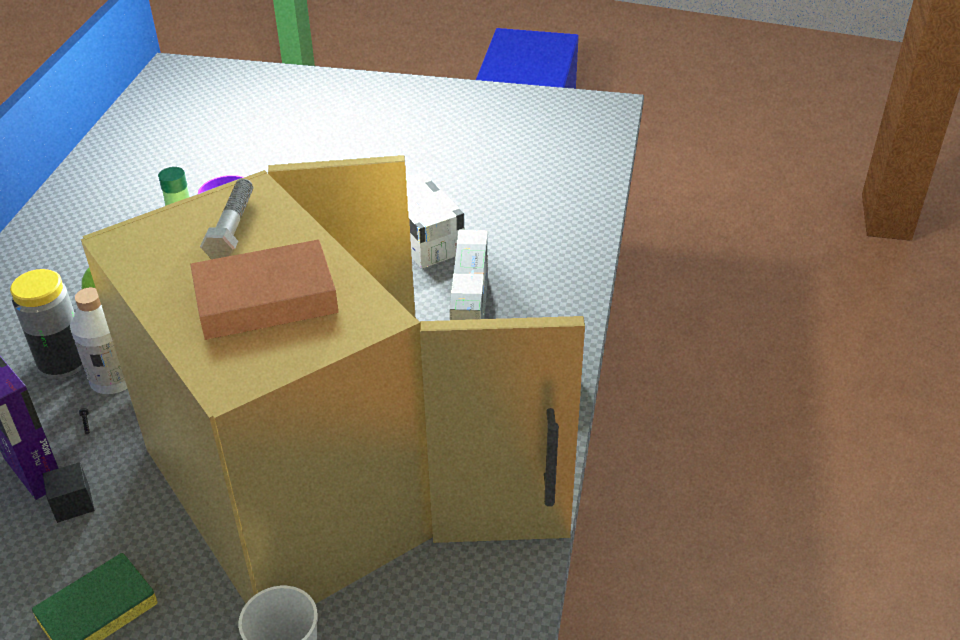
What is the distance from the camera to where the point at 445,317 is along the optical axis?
59.53 inches

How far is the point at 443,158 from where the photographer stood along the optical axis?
1814 millimetres

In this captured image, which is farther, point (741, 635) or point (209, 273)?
point (741, 635)

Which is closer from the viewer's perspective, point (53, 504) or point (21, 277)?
point (53, 504)

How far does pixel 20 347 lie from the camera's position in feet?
4.840

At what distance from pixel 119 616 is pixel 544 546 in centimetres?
45.8

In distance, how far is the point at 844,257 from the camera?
267.4 centimetres

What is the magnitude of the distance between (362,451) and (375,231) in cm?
31.6

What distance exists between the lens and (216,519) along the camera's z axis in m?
1.107

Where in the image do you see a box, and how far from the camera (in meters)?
(432, 222), 1.556 meters

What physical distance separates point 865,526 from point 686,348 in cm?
56.4

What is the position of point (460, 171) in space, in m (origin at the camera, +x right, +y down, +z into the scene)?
(-0.032, -0.243, 1.785)

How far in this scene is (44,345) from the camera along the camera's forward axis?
1382 millimetres

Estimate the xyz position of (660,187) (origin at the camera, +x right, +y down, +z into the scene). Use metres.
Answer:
(0.481, -0.353, 2.909)

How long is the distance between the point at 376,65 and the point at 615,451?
173.2 centimetres

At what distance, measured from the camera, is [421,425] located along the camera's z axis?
1.104 metres

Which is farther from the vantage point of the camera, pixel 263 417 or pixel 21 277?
pixel 21 277

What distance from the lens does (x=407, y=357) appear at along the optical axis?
1.034 metres
